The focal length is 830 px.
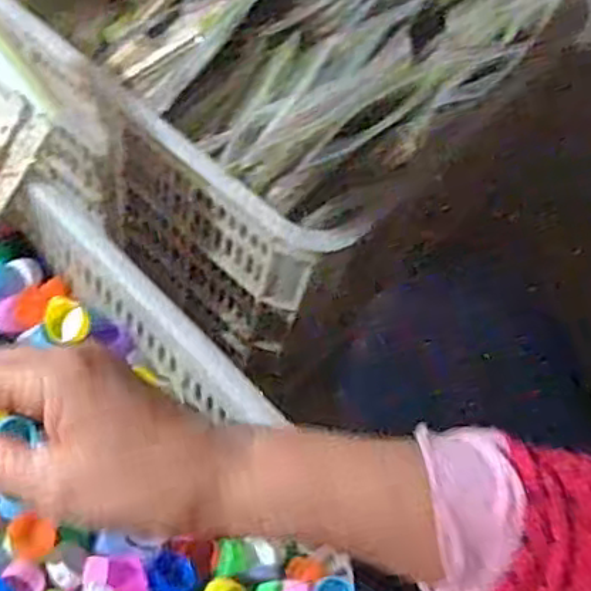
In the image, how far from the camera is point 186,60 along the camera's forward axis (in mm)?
673

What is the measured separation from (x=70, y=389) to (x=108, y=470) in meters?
0.03

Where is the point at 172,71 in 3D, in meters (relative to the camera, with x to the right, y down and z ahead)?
(-0.103, -0.188, 0.673)

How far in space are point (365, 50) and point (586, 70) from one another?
194mm

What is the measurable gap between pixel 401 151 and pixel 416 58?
79 mm

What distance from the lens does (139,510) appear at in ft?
0.99

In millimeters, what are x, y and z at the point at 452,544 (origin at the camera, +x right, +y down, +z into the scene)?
(54, 88, 318)

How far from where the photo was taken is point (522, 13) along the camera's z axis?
0.71 metres

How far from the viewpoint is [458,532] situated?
317 millimetres

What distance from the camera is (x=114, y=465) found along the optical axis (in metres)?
0.30

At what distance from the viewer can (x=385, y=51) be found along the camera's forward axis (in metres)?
0.66

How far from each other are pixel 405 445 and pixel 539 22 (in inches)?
18.82

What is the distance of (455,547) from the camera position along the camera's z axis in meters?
0.32

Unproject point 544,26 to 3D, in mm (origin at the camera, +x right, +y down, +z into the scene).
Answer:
(200, -223, 708)

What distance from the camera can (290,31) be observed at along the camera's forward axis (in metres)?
0.72

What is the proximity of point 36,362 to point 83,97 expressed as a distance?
49.2 centimetres

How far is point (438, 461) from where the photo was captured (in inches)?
12.92

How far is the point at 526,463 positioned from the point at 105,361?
0.528 feet
